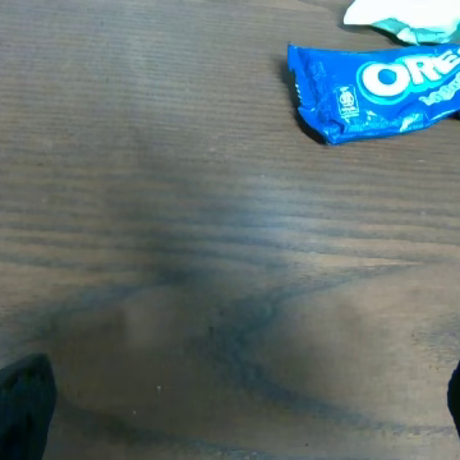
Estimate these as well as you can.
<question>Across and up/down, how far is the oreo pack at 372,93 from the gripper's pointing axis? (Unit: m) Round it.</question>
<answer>0.06 right; 0.04 up</answer>
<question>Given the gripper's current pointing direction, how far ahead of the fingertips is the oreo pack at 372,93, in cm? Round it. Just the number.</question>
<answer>16</answer>
